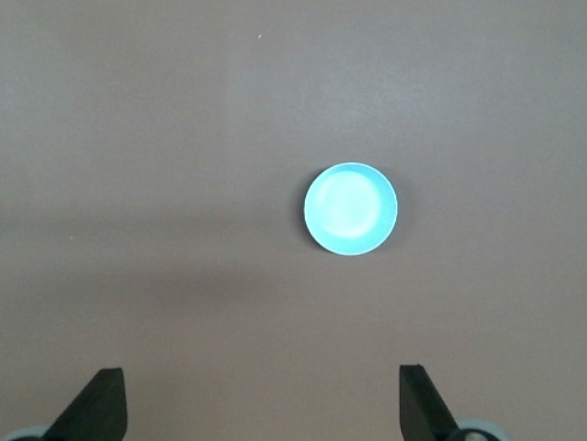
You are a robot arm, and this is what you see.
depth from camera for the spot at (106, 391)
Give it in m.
It's roughly 0.137 m from the lens.

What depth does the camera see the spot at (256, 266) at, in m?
0.655 m from the camera.

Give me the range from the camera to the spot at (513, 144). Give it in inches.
The depth is 24.8 in.

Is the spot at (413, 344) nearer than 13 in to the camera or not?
no

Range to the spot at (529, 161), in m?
Maybe 0.635 m.

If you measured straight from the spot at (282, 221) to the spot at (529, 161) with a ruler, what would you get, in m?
It comes to 0.351 m.

